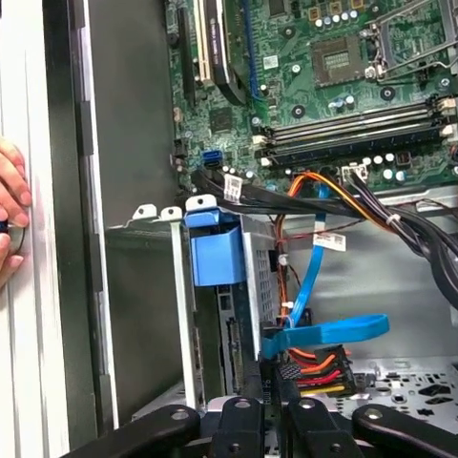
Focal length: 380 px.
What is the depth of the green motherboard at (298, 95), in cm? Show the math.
Real span ~ 25.1 cm
Opposite edges: (173, 96), (456, 94)
Apparent span = sqrt((456 - 173)**2 + (96 - 94)**2) = 283 px
Distance = focal length * real span / apparent span = 380 * 25.1 / 283 = 33.7 cm
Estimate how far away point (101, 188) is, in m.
0.213
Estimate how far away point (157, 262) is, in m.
0.311
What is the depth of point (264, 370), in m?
0.156
